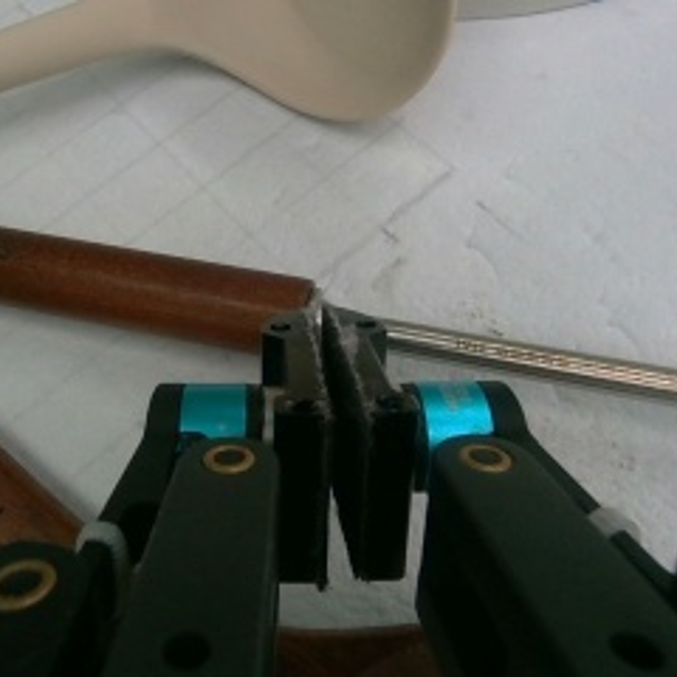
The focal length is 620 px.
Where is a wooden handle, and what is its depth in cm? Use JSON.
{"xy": [66, 277], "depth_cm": 13.4}
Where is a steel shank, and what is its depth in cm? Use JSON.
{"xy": [616, 370], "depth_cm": 12.3}
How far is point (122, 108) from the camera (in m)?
0.170
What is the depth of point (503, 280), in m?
0.136
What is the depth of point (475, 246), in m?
0.139
